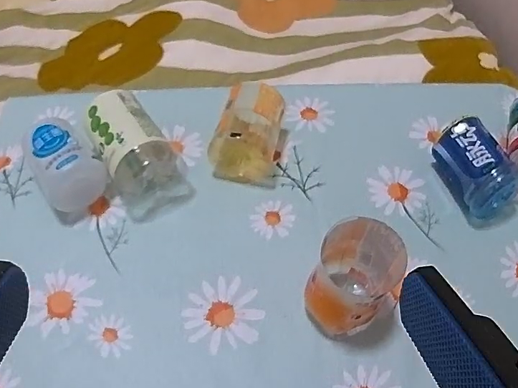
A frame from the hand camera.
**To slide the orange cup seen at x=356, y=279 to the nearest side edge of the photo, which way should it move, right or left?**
right

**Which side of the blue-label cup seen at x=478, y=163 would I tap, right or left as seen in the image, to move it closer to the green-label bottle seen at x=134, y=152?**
right

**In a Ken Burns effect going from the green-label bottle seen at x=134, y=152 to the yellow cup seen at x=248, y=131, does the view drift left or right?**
right

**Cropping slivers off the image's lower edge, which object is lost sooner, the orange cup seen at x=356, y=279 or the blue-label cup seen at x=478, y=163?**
the orange cup

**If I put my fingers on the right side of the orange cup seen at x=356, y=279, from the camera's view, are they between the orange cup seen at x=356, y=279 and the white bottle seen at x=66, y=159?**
no

